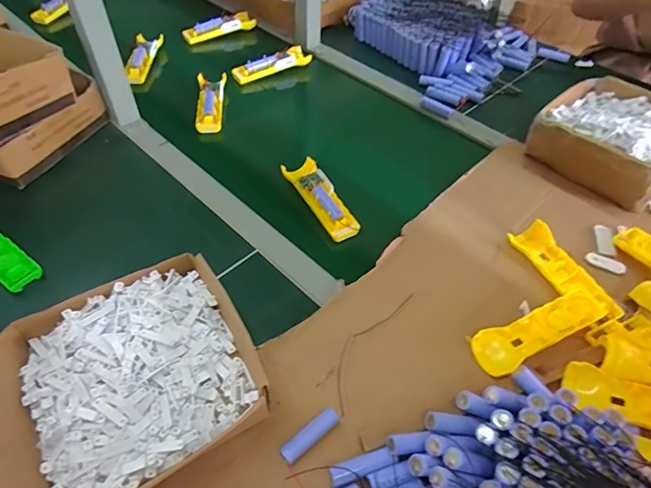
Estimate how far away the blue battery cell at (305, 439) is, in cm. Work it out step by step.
Opposite edges: (283, 458), (335, 411)
True size: about 7.1 cm
Size in the image = sqrt((335 - 283)^2 + (458 - 411)^2) = 70 px
Focal length: about 460 px
Depth = focal length * true size / size in the image = 460 * 7.1 / 70 = 46.7 cm
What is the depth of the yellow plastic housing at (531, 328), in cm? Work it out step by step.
Opposite edges: (476, 361), (598, 300)
True size: about 16.1 cm
Size in the image = sqrt((598 - 476)^2 + (361 - 300)^2) = 136 px
Depth = focal length * true size / size in the image = 460 * 16.1 / 136 = 54.5 cm
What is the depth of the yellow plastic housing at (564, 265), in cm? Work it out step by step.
Opposite edges: (527, 228), (616, 319)
True size: about 16.7 cm
Size in the image = sqrt((616 - 527)^2 + (319 - 228)^2) = 127 px
Depth = focal length * true size / size in the image = 460 * 16.7 / 127 = 60.5 cm
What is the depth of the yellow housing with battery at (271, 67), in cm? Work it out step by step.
Opposite edges: (234, 79), (311, 54)
True size: about 17.1 cm
Size in the image = sqrt((311 - 234)^2 + (79 - 54)^2) = 81 px
Depth = focal length * true size / size in the image = 460 * 17.1 / 81 = 97.1 cm
